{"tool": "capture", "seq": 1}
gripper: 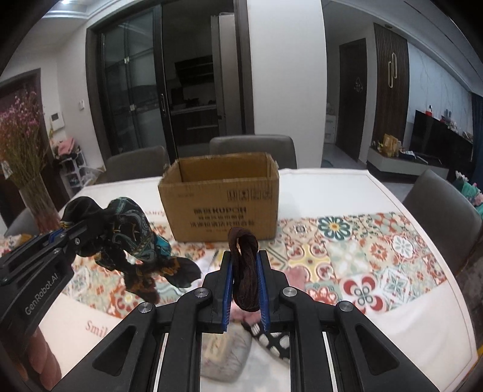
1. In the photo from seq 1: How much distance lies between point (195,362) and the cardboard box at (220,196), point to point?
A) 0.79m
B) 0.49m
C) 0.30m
C
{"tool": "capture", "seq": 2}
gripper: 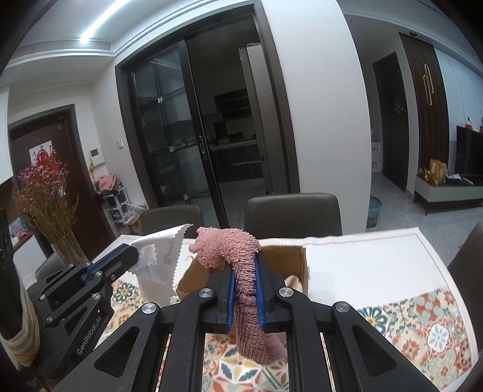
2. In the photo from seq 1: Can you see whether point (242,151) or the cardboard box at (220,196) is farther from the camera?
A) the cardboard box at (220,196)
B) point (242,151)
B
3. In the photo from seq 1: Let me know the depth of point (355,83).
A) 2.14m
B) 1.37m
A
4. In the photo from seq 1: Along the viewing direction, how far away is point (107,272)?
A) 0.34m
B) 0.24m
A
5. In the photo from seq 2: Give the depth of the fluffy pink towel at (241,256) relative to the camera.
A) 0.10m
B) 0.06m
A
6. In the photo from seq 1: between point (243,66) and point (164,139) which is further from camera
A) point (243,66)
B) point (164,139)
B
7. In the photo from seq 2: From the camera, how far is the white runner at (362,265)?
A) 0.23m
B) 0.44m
B
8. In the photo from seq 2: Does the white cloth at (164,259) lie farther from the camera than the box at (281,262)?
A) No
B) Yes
A
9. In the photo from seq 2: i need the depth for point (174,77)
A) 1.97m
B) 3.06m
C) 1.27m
C
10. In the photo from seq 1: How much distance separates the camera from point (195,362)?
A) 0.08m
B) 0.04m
B
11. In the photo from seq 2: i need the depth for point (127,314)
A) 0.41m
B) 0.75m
A
